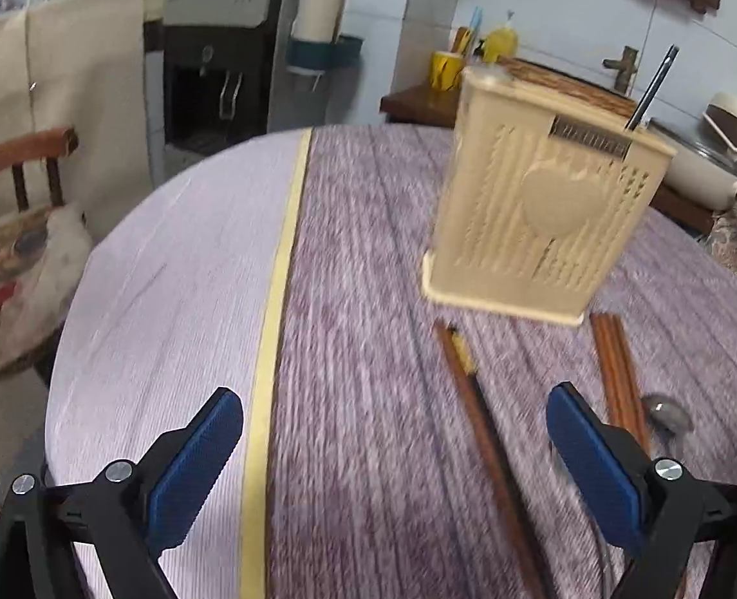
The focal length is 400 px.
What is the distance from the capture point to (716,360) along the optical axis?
0.262m

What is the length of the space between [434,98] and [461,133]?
75.2 centimetres

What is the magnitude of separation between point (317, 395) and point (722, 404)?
1.062 feet

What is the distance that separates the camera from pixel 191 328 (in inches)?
9.04

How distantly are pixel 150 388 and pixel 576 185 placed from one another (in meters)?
0.272

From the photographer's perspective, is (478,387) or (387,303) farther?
(387,303)

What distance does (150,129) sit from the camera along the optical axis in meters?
0.793

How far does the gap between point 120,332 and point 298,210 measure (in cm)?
19.4

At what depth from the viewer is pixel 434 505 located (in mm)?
169

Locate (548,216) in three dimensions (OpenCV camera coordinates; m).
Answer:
(0.111, -0.050, 0.222)

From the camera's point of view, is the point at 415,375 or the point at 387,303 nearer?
the point at 415,375

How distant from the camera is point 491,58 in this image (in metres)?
0.921

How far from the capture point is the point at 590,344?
10.39 inches

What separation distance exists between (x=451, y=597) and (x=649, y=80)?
129.0 centimetres

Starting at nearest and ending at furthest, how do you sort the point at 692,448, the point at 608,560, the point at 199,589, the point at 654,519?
the point at 654,519 < the point at 199,589 < the point at 608,560 < the point at 692,448

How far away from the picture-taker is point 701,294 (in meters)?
0.347

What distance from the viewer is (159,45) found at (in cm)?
67.2

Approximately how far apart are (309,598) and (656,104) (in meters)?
1.329

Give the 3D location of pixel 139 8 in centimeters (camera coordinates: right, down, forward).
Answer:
(-52.2, -62.2, 58.0)

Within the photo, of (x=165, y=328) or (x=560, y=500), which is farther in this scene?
(x=165, y=328)

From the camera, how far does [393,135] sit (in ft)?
1.801

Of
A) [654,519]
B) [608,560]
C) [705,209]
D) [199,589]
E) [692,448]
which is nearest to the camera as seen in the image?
[654,519]

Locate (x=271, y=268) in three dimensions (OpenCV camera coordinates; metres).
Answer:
(-0.071, -0.022, 0.284)
